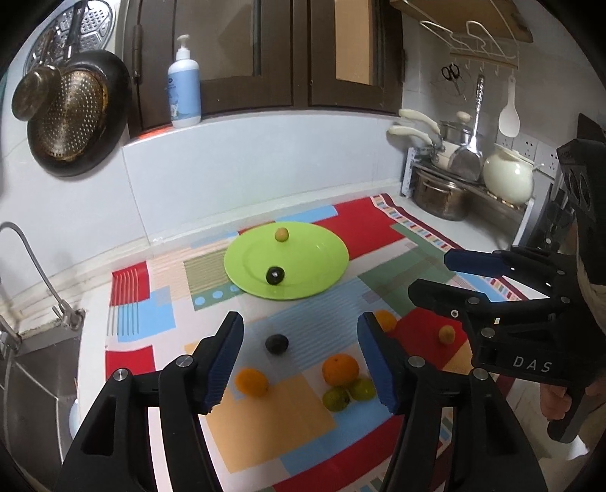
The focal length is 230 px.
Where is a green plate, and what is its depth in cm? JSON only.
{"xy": [314, 257], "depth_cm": 42.2}
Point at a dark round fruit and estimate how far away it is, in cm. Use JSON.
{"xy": [276, 344], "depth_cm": 26.2}
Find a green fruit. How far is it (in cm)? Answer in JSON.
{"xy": [335, 398], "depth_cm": 20.4}
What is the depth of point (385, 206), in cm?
60.3
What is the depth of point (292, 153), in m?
0.460
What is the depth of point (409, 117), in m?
0.471
